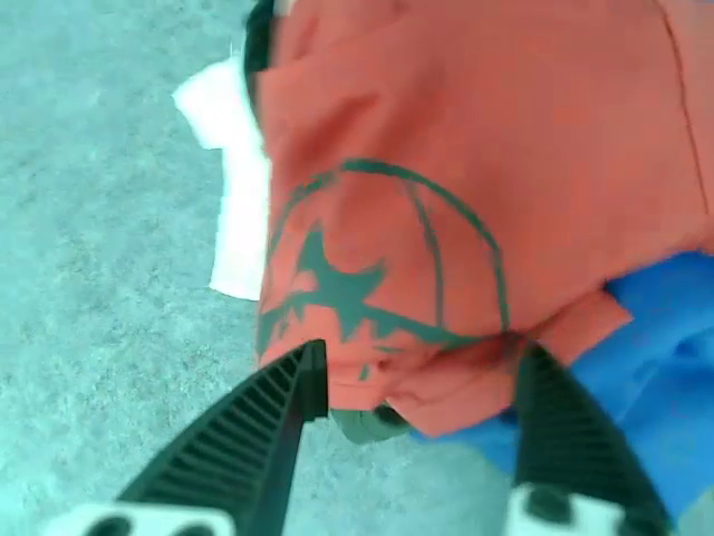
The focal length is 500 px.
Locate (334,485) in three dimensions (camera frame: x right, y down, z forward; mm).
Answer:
(-11, 117, 273)

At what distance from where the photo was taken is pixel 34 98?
288 mm

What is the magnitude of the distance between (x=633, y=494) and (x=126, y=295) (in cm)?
26.7

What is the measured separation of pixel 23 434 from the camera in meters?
0.294

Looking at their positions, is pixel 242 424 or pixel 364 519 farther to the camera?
pixel 364 519

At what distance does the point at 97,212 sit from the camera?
284 millimetres

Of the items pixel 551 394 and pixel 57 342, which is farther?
pixel 57 342

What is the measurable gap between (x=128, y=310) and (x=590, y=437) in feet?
0.839

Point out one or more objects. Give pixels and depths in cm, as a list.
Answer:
- white shirt (235, 202): 26.7 cm

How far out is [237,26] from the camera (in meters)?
0.273

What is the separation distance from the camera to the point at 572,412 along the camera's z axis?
0.100m

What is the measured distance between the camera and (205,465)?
8.9 centimetres

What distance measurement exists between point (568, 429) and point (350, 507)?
0.206 meters

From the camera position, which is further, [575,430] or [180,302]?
[180,302]

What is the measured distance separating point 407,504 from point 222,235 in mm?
175

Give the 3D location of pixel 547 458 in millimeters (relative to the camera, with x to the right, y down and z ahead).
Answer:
(34, 34, 90)

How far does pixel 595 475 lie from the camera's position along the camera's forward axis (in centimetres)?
8.5

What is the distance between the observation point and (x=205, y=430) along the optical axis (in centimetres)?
9.6
